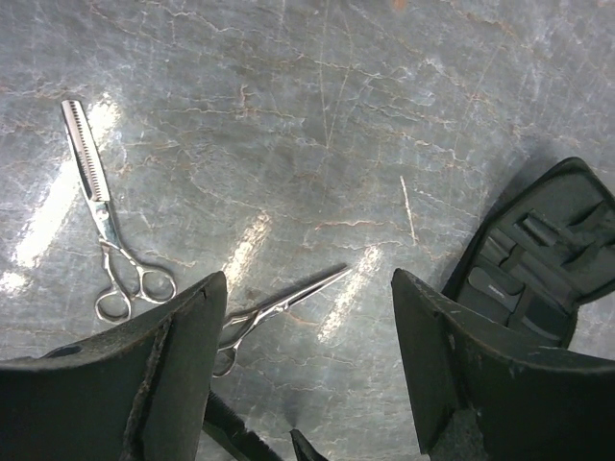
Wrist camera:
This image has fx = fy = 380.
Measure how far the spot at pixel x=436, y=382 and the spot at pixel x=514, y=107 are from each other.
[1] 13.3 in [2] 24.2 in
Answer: 1
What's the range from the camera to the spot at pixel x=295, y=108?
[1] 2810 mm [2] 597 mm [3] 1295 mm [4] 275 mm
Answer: 4
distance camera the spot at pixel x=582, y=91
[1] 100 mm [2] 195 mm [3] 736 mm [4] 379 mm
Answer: 4
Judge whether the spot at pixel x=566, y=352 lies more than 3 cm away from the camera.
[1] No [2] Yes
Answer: 2
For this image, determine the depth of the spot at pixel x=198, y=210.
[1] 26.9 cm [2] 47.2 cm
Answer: 1
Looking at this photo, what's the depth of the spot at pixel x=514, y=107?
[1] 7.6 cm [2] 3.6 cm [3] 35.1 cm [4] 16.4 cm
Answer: 3
